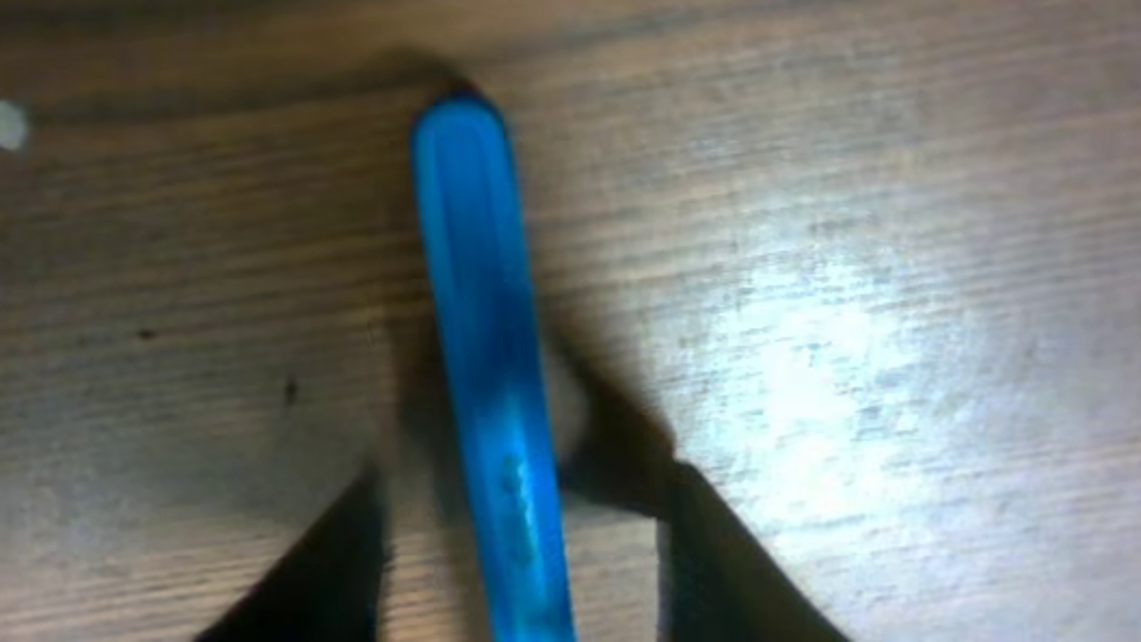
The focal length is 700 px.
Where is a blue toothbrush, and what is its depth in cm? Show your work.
Pixel: (467, 184)
Edges: (447, 376), (539, 363)
Size in pixels = √((539 - 447)² + (376 - 363)²) = 93 px
Actual size ≈ 1.1 cm
Depth = focal length · actual size / size in pixels = 700 · 1.1 / 93 = 8.3 cm
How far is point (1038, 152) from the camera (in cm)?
8.4
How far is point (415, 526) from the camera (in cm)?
9.9
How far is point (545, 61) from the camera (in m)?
0.077
